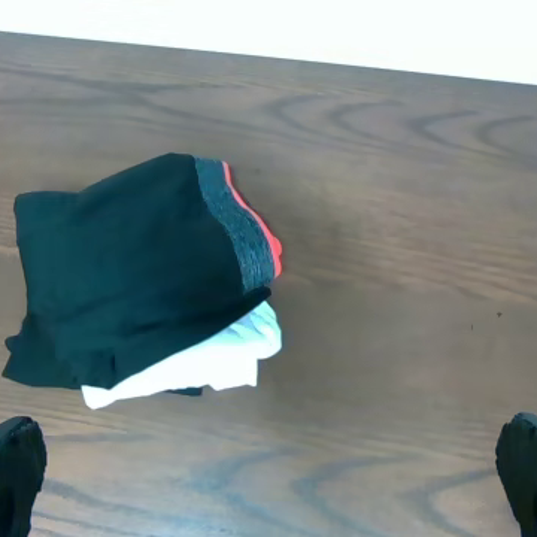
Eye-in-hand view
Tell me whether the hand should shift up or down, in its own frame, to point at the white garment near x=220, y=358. down
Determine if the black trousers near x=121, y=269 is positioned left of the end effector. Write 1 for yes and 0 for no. 1
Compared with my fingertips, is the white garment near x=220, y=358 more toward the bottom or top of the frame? top
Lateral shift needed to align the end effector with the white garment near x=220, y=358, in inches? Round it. 2 inches to the left
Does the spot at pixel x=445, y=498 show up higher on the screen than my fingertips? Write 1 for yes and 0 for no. 0
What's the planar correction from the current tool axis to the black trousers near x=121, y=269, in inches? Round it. 5 inches to the left, then 5 inches down
